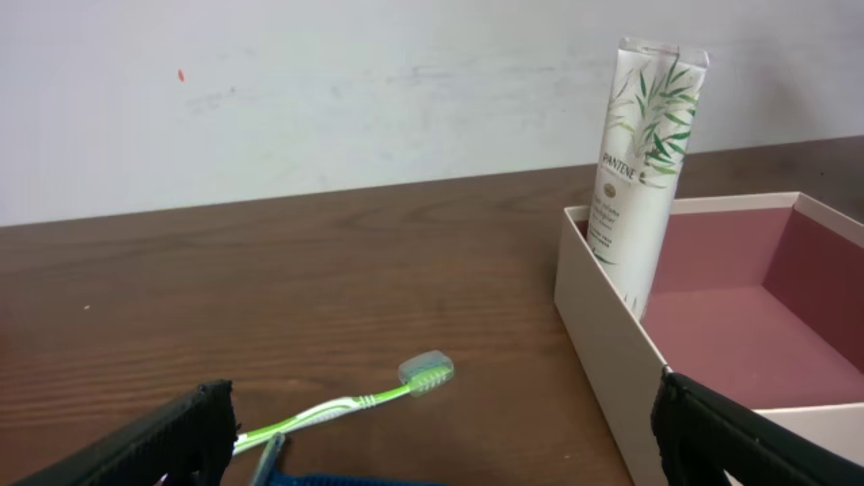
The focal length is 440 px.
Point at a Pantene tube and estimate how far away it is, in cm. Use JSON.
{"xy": [658, 68], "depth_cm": 24.4}
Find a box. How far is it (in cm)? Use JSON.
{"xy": [751, 324], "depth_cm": 35.0}
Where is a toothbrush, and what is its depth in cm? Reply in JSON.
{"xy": [427, 370], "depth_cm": 31.5}
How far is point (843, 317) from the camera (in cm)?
31.2
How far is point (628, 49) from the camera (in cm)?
25.7
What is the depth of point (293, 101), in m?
0.548
